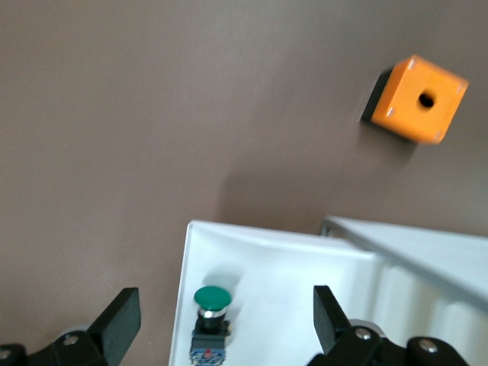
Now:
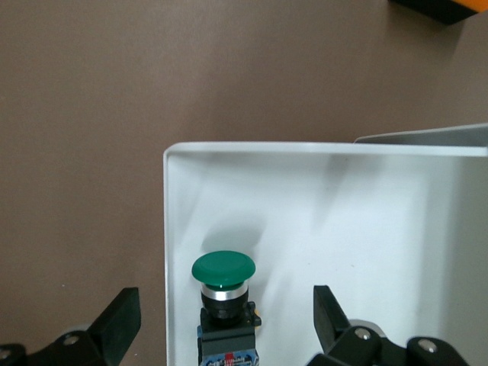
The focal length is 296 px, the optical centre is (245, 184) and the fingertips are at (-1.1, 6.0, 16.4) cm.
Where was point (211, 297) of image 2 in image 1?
[202, 314]
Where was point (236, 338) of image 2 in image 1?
[213, 341]
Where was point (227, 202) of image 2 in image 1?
[222, 257]
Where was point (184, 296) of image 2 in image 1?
[187, 310]
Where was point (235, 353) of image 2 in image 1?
[212, 350]
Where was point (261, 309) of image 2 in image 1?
[234, 326]
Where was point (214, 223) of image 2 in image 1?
[212, 268]
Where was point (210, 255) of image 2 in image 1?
[206, 288]
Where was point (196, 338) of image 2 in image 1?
[190, 337]
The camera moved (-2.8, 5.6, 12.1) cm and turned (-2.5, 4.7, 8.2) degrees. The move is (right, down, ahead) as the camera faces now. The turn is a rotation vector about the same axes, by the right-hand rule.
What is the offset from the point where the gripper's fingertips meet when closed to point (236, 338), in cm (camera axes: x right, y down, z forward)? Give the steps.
Same point in image 1: (213, 341)
Lens distortion: small
With the camera's turn undone = (213, 341) rotated by (2.5, -4.7, -8.2) degrees = (211, 331)
Shift in x = 211 − 236 = -25 px
Pixels from centre = 211 − 245 = -34 px
Depth = (focal length × move right − pixels from centre × move ahead) / shift = (296 × (-2.8) − (-34) × 12.1) / (-25) = (-828.8 − (-411.4)) / (-25) = -417.4 / (-25) = 16.7 cm
Right of the camera = (x − centre x) × depth / focal length = (236 − 245) × 16.7 / 296 = -0.5 cm
Down from the camera = (y − centre y) × depth / focal length = (338 − 184) × 16.7 / 296 = 8.7 cm
From the fingertips = (right, down, depth) − fingertips = (-0.5, 8.7, 16.7) − (-1.1, 6.0, 16.4) = (0.6, 2.7, 0.3) cm
Would closing now pinch that exact spot? no
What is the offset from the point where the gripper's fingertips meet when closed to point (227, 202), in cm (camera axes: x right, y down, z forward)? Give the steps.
Same point in image 1: (222, 257)
Lens distortion: small
With the camera's turn undone = (222, 257) rotated by (2.5, -4.7, -8.2) degrees = (208, 248)
Shift in y = 248 − 202 = 46 px
Pixels from centre = 248 − 184 = 64 px
Depth = (focal length × move down − pixels from centre × move ahead) / shift = (296 × 5.6 − 64 × 12.1) / 46 = (1657.6 − 774.4) / 46 = 883.2 / 46 = 19.2 cm
Right of the camera = (x − centre x) × depth / focal length = (227 − 245) × 19.2 / 296 = -1.2 cm
Down from the camera = (y − centre y) × depth / focal length = (202 − 184) × 19.2 / 296 = 1.2 cm
From the fingertips = (right, down, depth) − fingertips = (-1.2, 1.2, 19.2) − (-1.1, 6.0, 16.4) = (-0.1, -4.8, 2.8) cm
Would closing now pinch that exact spot? no
